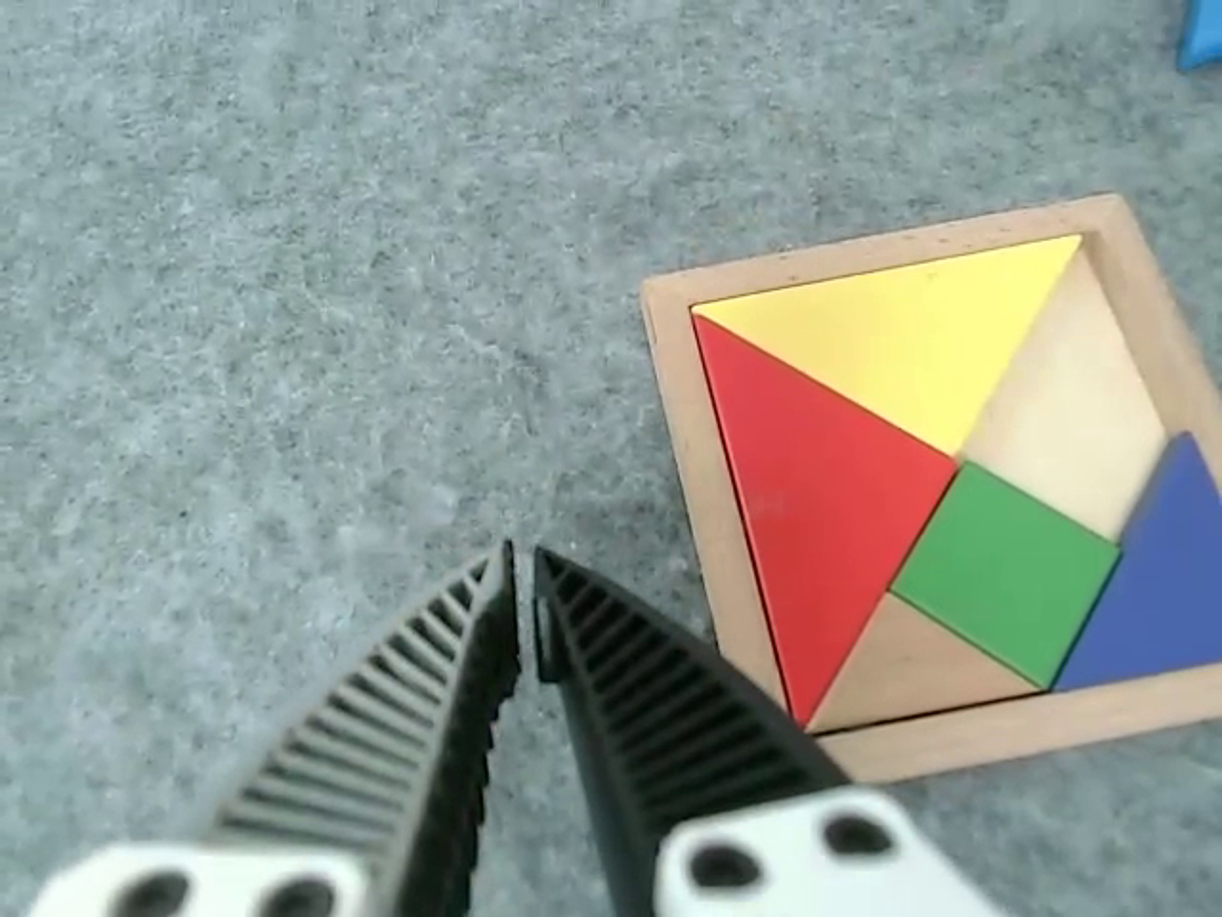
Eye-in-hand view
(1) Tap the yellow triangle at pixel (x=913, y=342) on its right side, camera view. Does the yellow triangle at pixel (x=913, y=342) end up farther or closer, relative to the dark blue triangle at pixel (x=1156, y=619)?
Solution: farther
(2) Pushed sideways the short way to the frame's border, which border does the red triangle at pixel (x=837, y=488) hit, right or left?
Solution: right
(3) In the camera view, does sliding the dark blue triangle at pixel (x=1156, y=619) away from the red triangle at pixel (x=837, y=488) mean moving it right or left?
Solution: right
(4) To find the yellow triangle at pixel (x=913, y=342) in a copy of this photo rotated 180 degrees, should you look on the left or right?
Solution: left
